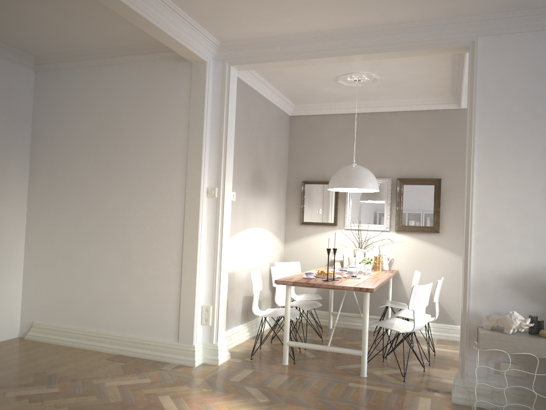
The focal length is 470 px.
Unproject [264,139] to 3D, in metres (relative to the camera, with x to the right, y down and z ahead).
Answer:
(-0.10, -0.84, 5.40)

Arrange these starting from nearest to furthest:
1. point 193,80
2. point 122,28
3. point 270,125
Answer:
point 122,28
point 193,80
point 270,125

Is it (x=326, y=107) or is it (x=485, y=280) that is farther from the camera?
(x=326, y=107)

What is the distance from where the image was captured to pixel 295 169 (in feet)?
20.2

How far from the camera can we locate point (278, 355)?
14.6 feet

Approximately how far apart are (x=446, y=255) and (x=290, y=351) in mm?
2198

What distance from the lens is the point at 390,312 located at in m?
5.52

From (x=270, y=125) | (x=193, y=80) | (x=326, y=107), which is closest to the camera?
(x=193, y=80)

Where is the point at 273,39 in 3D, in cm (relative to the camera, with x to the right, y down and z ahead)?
(1, -144, 395)

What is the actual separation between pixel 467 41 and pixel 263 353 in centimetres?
318

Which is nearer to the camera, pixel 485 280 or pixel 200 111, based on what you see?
pixel 485 280

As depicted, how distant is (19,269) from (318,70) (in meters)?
3.58

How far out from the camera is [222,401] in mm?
3244

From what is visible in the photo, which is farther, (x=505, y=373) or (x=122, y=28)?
(x=122, y=28)

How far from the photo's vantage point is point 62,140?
464 cm

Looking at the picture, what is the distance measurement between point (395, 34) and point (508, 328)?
2.27 m

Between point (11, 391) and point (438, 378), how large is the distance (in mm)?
3271

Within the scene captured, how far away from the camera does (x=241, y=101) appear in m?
4.78

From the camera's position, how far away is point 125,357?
13.6 ft

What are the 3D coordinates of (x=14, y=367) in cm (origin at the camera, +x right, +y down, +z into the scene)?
(-207, 124, 377)

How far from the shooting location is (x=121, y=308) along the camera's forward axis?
4311 millimetres

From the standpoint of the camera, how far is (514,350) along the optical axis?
3033mm

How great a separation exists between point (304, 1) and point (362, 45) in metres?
0.69
